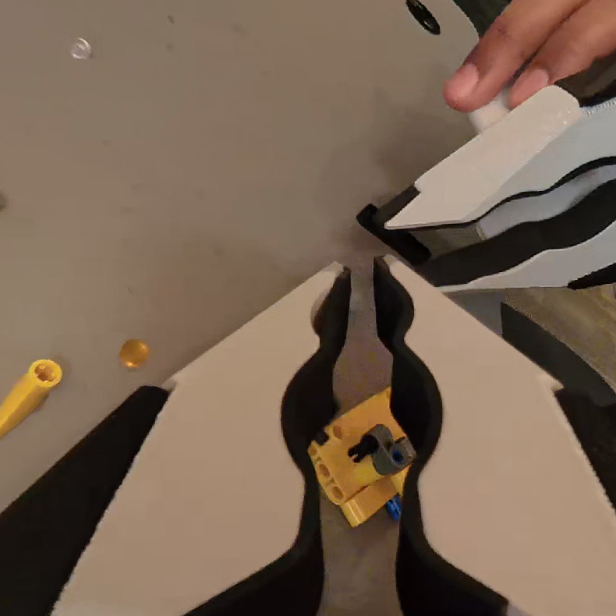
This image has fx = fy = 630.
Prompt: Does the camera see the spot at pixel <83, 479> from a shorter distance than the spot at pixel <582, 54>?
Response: Yes.

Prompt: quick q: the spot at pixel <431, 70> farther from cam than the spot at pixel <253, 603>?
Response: Yes.

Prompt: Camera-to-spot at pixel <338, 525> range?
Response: About 19.5 centimeters.

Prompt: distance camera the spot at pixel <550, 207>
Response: About 21.6 centimeters.

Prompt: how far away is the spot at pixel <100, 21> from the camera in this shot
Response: About 24.9 centimeters.

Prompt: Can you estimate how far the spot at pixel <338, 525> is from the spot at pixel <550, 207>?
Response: About 13.1 centimeters.

